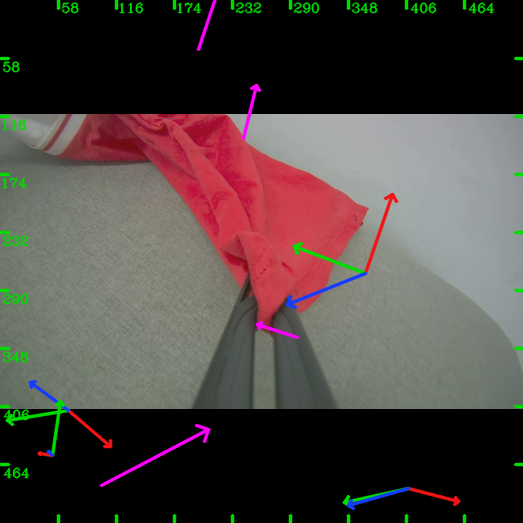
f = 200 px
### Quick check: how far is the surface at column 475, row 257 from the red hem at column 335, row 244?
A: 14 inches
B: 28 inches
A

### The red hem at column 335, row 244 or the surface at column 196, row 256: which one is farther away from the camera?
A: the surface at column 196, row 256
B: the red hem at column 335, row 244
B

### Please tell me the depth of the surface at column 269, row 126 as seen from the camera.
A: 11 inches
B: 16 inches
B

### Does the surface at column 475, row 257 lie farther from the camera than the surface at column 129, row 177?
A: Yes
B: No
A

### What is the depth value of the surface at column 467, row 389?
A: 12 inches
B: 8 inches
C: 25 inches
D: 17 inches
B

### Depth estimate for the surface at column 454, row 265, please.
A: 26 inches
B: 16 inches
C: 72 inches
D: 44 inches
B

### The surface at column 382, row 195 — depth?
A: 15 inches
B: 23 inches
A

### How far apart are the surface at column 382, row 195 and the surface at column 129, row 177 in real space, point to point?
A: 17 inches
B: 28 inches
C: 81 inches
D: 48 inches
A

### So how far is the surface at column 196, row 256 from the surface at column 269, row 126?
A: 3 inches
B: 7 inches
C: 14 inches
C

